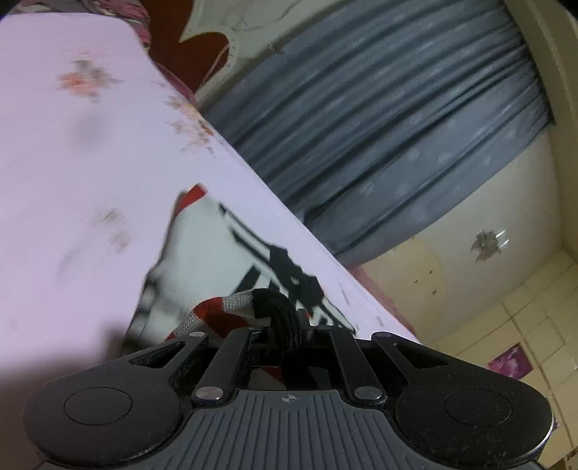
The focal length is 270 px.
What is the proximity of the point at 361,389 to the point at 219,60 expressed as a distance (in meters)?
1.649

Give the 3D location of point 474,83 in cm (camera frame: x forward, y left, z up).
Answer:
(120.4, -121.4, 109.3)

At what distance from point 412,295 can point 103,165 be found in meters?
2.455

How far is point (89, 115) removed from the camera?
0.218m

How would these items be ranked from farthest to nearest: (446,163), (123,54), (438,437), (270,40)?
(446,163)
(270,40)
(123,54)
(438,437)

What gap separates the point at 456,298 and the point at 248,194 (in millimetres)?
2615

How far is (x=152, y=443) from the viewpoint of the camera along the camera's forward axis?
0.130 ft

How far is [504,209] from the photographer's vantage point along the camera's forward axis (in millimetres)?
1770

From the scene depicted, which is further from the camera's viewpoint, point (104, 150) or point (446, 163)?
point (446, 163)

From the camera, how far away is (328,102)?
1.366m

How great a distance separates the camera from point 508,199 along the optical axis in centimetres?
171.1

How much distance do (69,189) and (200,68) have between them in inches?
58.01

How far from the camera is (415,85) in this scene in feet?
4.200

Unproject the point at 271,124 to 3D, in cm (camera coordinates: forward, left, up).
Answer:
(142.5, 10.5, 71.6)

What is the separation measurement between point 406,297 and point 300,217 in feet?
4.195

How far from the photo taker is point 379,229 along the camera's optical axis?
5.716ft

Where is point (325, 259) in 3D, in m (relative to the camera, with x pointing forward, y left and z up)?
(0.681, -0.090, -0.024)

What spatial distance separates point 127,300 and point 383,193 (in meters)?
1.668

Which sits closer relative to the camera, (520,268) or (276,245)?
(276,245)

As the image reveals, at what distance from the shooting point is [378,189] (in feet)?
5.270

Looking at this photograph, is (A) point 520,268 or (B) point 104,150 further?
(A) point 520,268

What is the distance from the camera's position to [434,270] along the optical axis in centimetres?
210.8

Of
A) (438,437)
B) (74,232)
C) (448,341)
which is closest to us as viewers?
(438,437)
